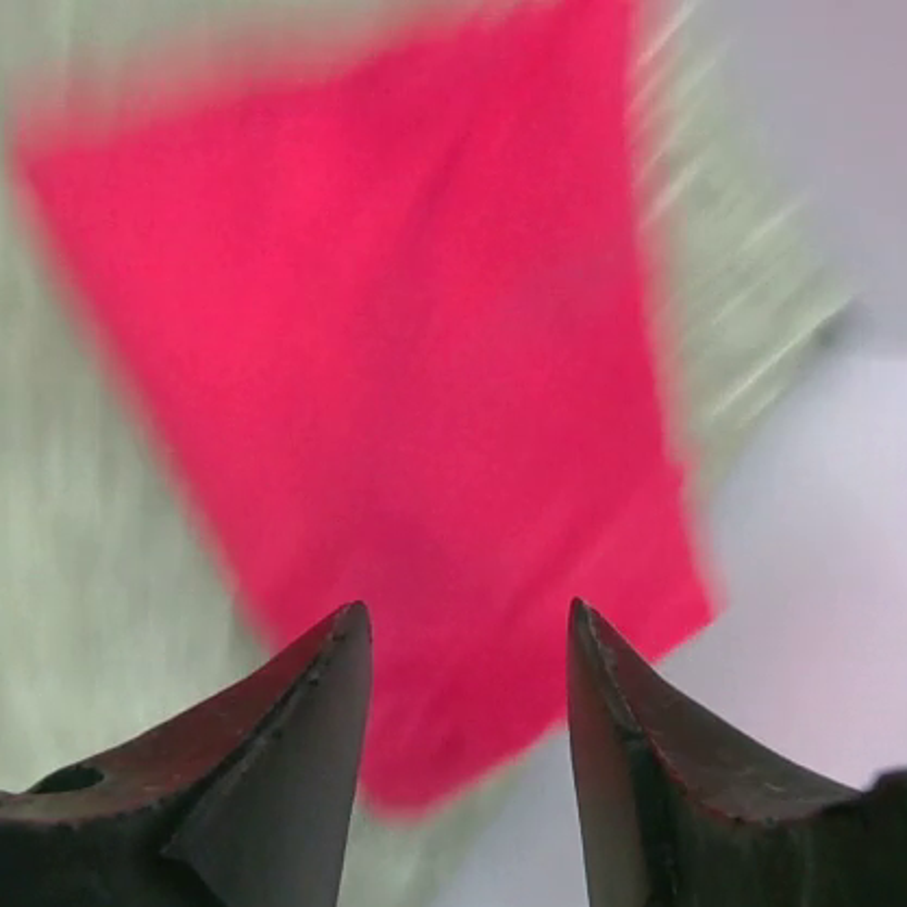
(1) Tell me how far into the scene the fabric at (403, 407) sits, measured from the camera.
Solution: 25.3 centimetres
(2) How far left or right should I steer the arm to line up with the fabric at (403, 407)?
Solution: left 2.3 centimetres
